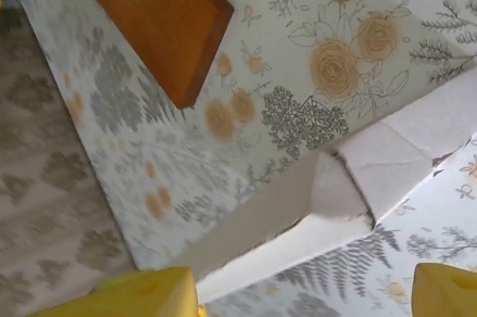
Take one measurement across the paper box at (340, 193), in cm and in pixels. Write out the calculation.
Physical span ≈ 3.1 cm
Opposite edges: (318, 150), (362, 235)
Apparent span = √((362 − 318)² + (235 − 150)²) = 96 px
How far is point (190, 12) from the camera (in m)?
0.35
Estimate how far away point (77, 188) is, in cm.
69.6
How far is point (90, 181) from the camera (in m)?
0.71
